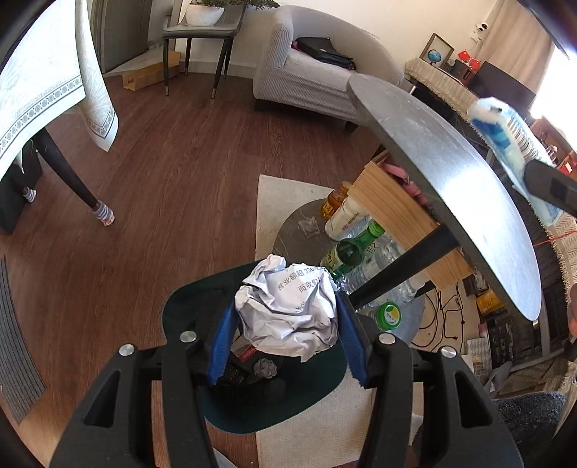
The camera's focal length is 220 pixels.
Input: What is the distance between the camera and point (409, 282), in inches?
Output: About 12.9 in
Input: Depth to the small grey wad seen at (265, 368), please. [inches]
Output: About 17.8 in
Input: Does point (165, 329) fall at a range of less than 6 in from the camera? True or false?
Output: False
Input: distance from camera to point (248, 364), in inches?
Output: About 18.4 in
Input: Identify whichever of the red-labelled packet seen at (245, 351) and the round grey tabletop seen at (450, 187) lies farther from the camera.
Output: The red-labelled packet
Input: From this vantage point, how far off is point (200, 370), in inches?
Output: About 2.4 in
